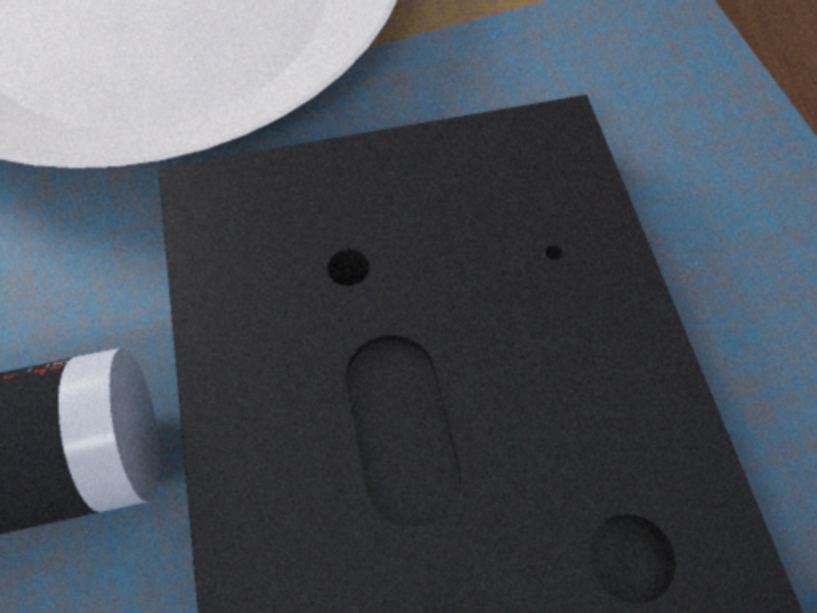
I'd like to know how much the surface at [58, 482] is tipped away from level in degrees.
50 deg.
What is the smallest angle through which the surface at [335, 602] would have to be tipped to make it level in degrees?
0 deg.
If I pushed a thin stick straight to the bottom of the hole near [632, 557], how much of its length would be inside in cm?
0.8 cm.
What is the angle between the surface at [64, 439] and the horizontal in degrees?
22 deg.
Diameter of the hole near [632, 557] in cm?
2.6 cm.
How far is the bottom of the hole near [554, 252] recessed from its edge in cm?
0.7 cm.
